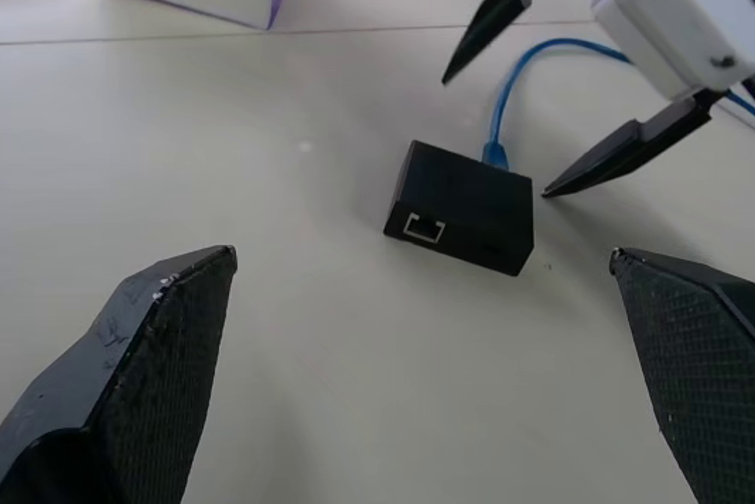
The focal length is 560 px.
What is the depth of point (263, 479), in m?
0.113
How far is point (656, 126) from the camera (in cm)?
21.4
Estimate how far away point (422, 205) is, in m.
0.191
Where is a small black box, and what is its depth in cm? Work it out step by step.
Position in the image: (463, 208)
Endpoints: (397, 187), (532, 230)
Span in pixels = sqrt((532 - 397)**2 + (230 - 187)**2) = 142 px
Real span ~ 5.1 cm
Depth = focal length * real span / span in pixels = 560 * 5.1 / 142 = 20.1 cm
